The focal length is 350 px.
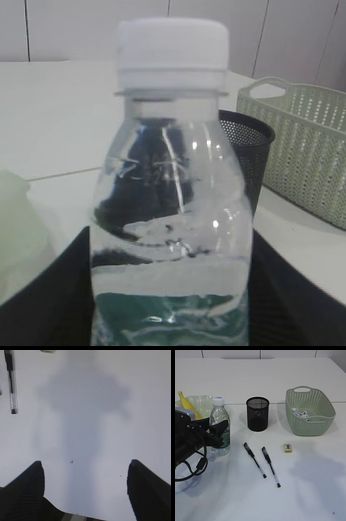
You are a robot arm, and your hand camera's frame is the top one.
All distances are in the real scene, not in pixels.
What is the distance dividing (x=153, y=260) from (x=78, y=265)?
0.77 inches

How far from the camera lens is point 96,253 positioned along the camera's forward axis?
0.319 feet

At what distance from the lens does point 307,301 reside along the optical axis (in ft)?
0.259

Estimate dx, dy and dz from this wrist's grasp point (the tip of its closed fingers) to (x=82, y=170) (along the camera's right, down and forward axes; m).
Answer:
(-0.091, -0.030, 0.237)

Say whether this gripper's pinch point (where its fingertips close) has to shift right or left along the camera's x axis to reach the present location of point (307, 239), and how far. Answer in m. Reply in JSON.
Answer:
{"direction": "right", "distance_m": 0.117}

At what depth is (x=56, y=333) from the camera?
7.2 centimetres

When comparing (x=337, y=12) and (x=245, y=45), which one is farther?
(x=337, y=12)

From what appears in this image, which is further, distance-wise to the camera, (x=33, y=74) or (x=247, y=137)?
(x=33, y=74)

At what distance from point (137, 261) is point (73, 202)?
0.224 metres

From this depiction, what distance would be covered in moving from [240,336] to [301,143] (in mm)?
315

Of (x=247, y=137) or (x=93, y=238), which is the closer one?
(x=93, y=238)

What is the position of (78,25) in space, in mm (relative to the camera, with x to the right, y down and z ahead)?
(-223, -350, 830)

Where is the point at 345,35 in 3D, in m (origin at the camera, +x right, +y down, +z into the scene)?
(0.703, -0.561, 1.465)

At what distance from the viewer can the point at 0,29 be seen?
2.473 ft

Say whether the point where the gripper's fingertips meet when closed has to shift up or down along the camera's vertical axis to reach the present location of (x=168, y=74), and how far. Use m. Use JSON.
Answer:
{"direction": "up", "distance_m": 0.053}

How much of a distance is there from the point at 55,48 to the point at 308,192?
2.270 feet

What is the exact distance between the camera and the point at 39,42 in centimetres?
80.2

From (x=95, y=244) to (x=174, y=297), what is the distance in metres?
0.025

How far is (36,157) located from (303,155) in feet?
0.938

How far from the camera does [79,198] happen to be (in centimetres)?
31.0

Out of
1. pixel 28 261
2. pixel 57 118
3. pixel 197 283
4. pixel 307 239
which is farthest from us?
pixel 57 118

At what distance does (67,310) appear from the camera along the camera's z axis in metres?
0.081

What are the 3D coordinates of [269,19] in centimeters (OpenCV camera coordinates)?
(31.7, -50.2, 116.5)

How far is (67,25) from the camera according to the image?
818mm

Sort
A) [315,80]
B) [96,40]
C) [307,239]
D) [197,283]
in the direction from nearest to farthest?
[197,283] < [307,239] < [96,40] < [315,80]

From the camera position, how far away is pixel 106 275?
96mm

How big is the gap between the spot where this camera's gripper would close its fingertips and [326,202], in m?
0.291
